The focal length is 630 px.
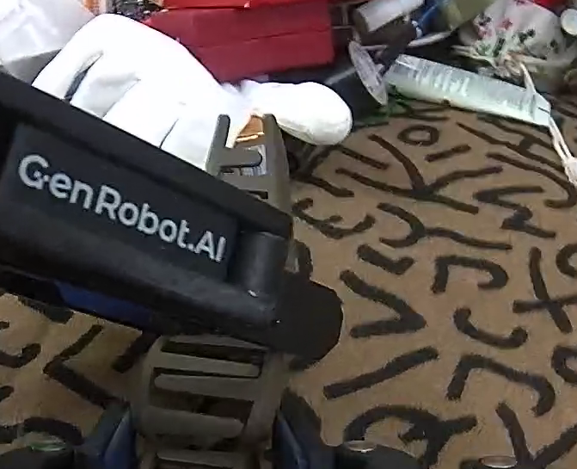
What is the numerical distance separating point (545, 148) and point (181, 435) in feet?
0.826

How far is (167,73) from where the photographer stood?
0.833 ft

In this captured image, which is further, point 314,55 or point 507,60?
point 507,60

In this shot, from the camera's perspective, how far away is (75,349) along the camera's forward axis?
198mm

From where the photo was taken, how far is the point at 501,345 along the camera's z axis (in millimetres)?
200

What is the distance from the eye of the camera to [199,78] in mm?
258

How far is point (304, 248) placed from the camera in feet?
0.780

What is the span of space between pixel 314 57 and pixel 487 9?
13.4cm

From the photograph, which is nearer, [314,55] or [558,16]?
[314,55]

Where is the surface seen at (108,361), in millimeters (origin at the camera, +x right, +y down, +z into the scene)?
(-56, 40, 194)

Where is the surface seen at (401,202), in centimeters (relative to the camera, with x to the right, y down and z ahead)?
(4.7, -1.3, 26.5)

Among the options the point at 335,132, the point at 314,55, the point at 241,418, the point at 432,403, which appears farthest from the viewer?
the point at 314,55

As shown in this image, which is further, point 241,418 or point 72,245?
point 241,418

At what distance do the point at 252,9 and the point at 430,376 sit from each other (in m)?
0.179

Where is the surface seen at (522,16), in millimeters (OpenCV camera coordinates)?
(140, -128, 347)

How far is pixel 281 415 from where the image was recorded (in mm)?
117

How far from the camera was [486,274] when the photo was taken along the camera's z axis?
228 mm

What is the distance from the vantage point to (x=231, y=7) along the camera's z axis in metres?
0.279

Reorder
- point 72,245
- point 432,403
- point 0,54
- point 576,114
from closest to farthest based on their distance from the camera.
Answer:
point 72,245
point 432,403
point 0,54
point 576,114

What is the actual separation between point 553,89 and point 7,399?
330 mm

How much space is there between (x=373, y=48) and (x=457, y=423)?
21.9 cm

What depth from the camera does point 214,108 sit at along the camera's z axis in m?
0.253
